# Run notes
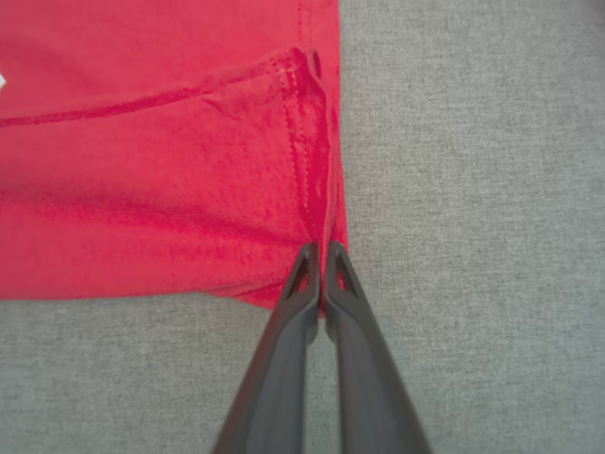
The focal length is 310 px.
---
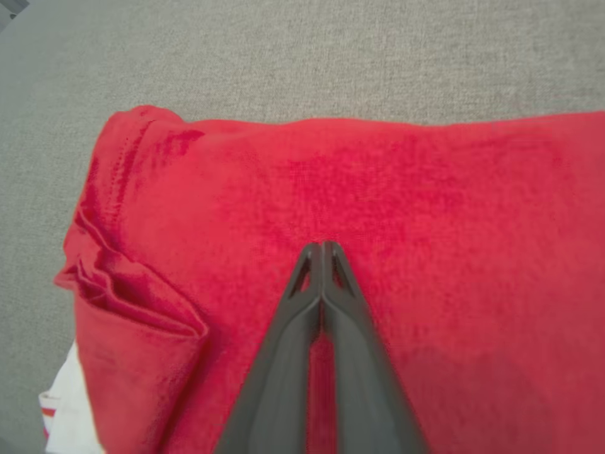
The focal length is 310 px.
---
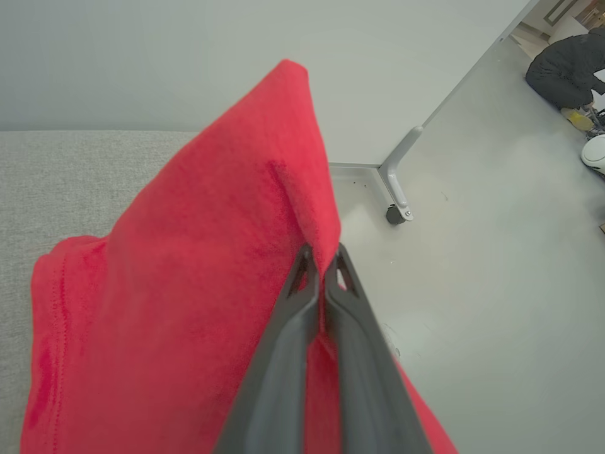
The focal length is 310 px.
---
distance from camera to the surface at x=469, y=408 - 733 mm
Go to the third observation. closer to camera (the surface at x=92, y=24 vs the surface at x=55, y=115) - the surface at x=92, y=24
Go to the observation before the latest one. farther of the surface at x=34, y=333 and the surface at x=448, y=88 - the surface at x=34, y=333
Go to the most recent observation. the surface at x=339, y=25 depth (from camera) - 568 mm
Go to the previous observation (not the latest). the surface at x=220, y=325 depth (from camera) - 114 mm
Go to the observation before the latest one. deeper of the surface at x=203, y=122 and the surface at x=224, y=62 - the surface at x=224, y=62
